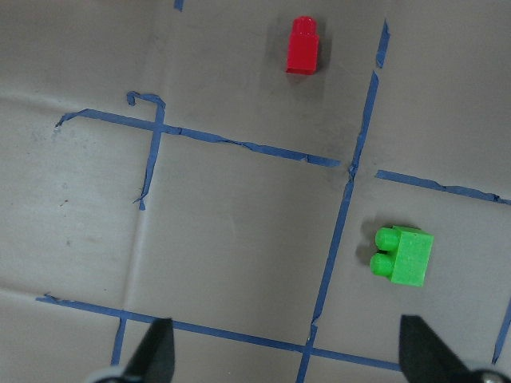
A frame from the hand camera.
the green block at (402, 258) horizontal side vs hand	Right.
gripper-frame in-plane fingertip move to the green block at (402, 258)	15 centimetres to the right, then 5 centimetres down.
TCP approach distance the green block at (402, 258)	26 centimetres.
